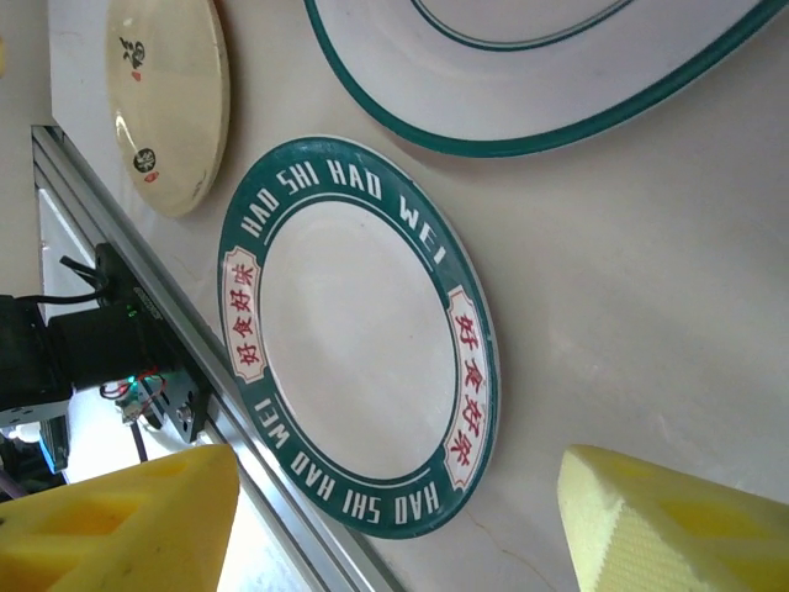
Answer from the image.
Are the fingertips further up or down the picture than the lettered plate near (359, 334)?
down
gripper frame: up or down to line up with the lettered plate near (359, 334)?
down
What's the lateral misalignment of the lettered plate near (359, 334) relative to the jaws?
left: 18 millimeters
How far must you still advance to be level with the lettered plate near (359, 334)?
around 126 millimeters
